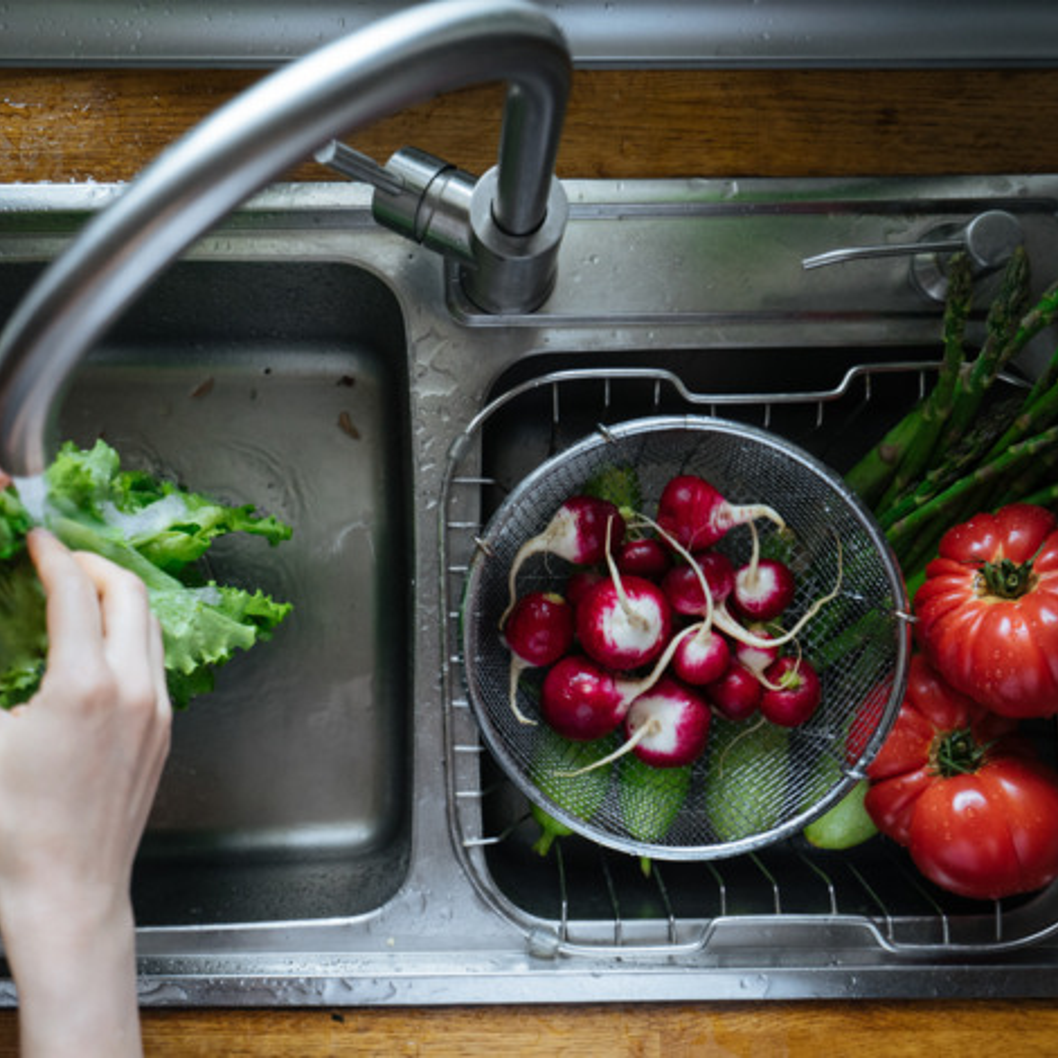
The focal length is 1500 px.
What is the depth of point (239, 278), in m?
0.805
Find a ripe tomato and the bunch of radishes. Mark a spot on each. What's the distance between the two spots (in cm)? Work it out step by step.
Ripe tomato: pixel (969, 795), depth: about 72.4 cm
Bunch of radishes: pixel (658, 624), depth: about 72.7 cm
Offset across the image: about 17.0 cm
Depth offset = 72.7 - 72.4 = 0.3 cm
Total distance = sqrt(offset across the image^2 + depth offset^2) = sqrt(17.0^2 + 0.3^2) = 17.0 cm
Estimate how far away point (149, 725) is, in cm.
59.8
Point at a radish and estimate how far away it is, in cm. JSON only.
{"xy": [662, 728], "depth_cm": 72.9}
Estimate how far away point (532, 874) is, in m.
0.794
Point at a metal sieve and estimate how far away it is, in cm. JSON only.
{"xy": [723, 768], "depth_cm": 76.1}
